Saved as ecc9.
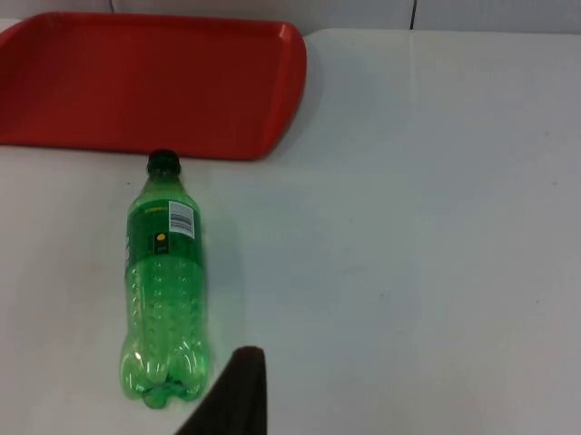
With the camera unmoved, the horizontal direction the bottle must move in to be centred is right.
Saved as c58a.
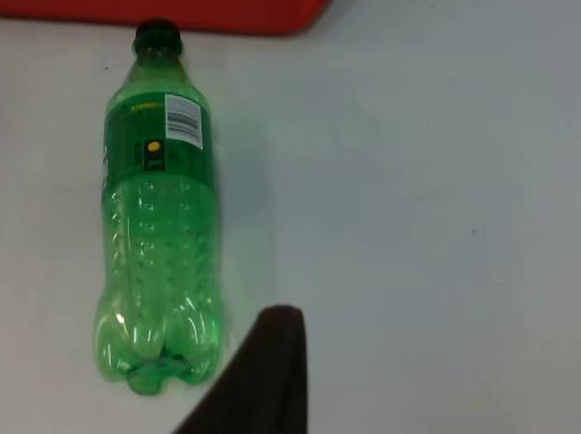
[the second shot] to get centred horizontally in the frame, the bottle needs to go right.
